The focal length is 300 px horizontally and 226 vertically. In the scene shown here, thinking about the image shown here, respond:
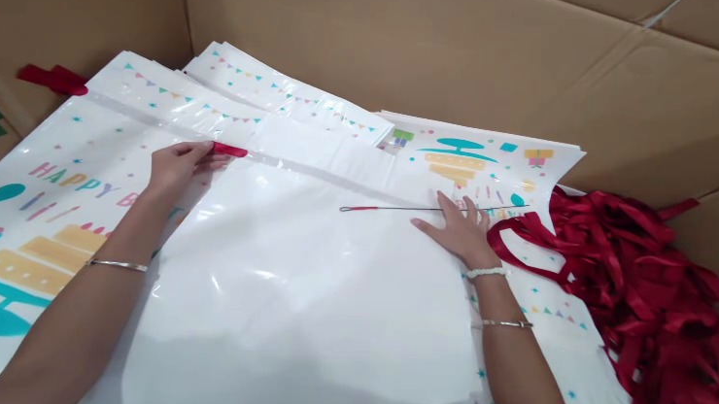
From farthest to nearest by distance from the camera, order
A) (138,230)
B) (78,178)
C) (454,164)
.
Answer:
(454,164)
(78,178)
(138,230)

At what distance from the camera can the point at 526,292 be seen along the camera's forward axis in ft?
1.566

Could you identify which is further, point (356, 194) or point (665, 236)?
point (665, 236)

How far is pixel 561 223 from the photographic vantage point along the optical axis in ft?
1.976

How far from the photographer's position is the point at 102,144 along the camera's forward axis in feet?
1.547

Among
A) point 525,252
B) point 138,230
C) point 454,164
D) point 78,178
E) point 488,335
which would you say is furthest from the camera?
point 454,164

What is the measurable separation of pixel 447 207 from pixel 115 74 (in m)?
0.608

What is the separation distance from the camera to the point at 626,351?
18.54 inches

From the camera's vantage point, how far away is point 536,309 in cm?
46.3

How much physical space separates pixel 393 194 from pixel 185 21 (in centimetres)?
56.8

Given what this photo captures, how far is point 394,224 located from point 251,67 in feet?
1.552

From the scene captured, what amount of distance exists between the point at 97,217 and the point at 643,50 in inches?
32.00

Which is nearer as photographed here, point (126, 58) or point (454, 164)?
point (126, 58)

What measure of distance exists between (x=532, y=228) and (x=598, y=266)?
0.396 ft

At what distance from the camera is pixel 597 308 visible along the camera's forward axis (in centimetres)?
51.1

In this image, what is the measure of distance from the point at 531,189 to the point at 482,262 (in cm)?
30.9

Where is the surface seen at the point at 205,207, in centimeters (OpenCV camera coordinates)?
(-21.3, 0.8, 43.4)

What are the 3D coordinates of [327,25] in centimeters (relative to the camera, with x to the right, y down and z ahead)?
(-5.5, -40.9, 47.7)

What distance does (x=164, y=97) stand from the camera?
19.14 inches

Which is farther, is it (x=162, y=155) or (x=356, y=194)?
(x=356, y=194)

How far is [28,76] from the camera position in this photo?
38.3 centimetres

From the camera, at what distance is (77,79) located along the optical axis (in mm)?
421

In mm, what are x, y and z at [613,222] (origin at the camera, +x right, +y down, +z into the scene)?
(484, 50, 582)
